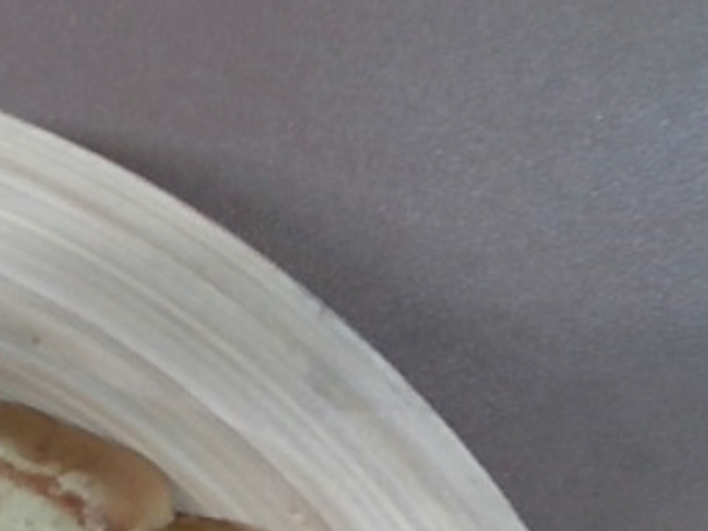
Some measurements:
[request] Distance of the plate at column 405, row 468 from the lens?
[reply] approx. 0.140 m
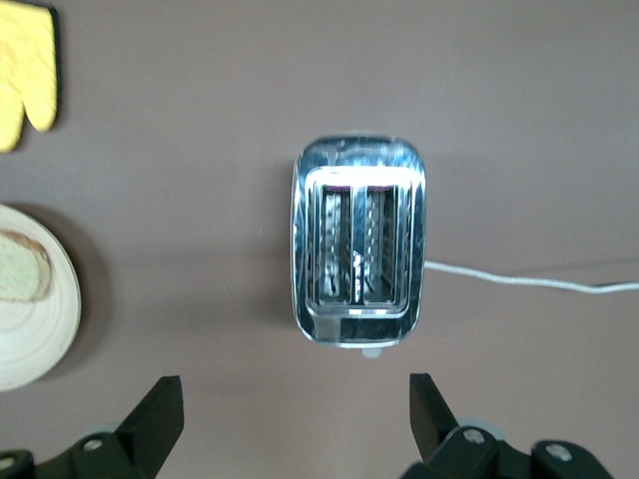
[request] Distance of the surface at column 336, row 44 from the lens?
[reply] approx. 0.590 m
